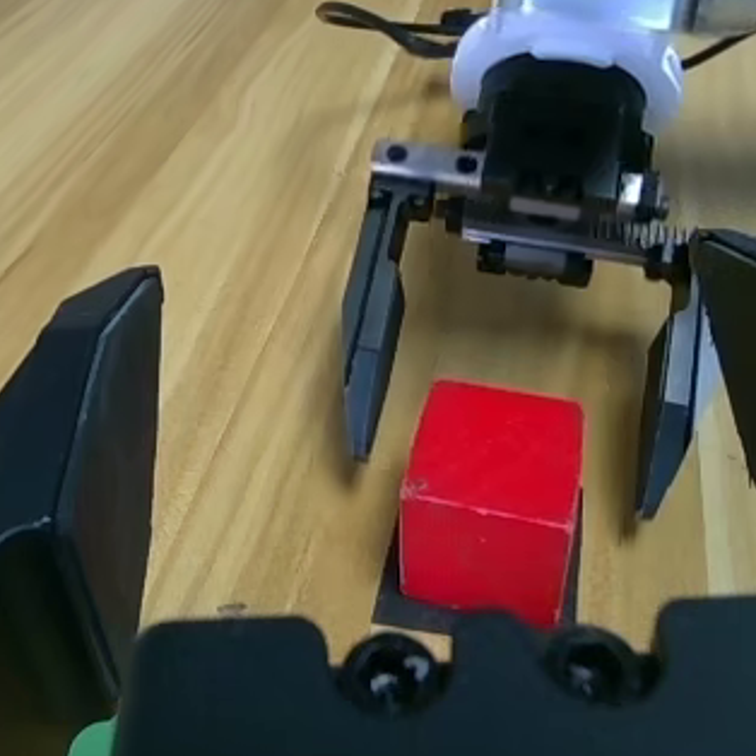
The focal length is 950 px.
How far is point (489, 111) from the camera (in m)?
0.271
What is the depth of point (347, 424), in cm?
26.3
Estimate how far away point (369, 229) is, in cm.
27.5
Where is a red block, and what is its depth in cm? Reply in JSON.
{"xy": [492, 480], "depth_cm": 22.1}
